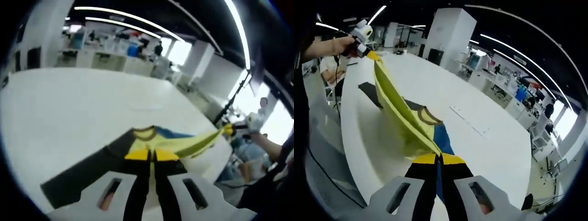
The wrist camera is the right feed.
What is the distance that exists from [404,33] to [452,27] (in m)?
3.93

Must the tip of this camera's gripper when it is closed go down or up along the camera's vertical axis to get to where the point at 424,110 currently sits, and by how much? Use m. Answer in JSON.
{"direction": "up", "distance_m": 0.054}

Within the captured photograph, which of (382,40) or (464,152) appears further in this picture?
(382,40)

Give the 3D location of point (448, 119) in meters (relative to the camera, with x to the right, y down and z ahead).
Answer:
(0.048, 0.044, 0.491)

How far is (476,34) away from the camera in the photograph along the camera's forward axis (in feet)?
12.65

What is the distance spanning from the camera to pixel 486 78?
204.9 centimetres

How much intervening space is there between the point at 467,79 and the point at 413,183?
3883mm

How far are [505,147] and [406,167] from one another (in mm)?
526

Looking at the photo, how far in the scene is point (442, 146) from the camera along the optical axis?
1.158 ft

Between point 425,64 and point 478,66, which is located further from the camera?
point 478,66

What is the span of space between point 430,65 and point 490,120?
39.60 inches

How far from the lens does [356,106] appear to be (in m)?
0.36

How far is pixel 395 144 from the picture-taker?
0.30 m

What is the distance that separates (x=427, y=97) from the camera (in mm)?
584

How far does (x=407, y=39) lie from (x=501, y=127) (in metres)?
6.39

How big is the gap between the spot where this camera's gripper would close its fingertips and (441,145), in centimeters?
23.9

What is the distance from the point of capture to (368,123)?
31.8 cm

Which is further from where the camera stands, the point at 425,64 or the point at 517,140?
the point at 425,64

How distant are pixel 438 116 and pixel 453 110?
0.12 metres

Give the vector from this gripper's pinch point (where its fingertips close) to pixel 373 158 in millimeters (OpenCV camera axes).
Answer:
(-222, 98, 104)

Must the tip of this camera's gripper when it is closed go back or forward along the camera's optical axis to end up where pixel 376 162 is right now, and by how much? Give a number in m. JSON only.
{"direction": "forward", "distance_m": 0.099}

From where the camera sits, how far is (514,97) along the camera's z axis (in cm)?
171.9

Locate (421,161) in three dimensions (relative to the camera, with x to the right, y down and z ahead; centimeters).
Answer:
(-1.7, 5.1, 8.6)

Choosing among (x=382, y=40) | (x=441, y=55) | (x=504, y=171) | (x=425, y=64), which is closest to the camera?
(x=504, y=171)

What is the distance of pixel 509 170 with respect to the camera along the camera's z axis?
0.32 metres

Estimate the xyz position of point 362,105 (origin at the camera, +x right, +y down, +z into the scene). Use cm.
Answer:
(-38.0, -2.8, 37.6)

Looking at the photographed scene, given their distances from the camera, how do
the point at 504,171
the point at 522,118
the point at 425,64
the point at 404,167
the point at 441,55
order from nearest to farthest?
the point at 404,167, the point at 504,171, the point at 425,64, the point at 522,118, the point at 441,55
